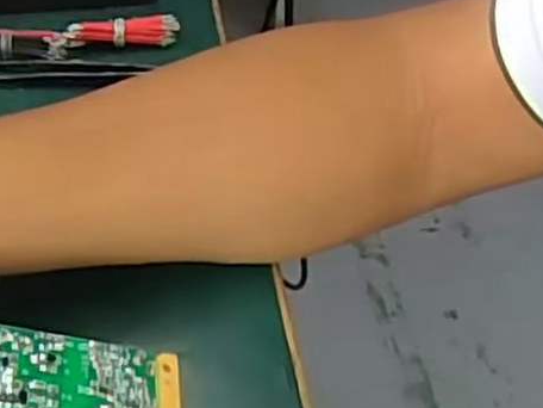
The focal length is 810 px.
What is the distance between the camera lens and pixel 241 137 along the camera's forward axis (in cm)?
27.6

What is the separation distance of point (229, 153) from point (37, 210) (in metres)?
0.068

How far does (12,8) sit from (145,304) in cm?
19.6

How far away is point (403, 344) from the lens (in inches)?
47.84

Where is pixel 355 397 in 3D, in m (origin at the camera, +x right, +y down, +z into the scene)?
(0.108, 0.260, 1.137)

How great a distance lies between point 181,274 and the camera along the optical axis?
0.295 m

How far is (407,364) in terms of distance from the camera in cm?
120.1

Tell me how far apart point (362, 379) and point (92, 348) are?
97.5 centimetres

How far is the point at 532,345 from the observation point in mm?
1265

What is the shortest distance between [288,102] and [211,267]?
67mm

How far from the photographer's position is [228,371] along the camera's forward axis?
27.8 centimetres

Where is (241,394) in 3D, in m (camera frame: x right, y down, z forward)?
(-0.011, 0.063, 0.272)

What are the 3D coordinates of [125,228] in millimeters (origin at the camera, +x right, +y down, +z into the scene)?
(-49, 8, 269)

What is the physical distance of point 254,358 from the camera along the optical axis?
283 mm

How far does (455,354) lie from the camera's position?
1228mm

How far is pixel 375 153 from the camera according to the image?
299 millimetres
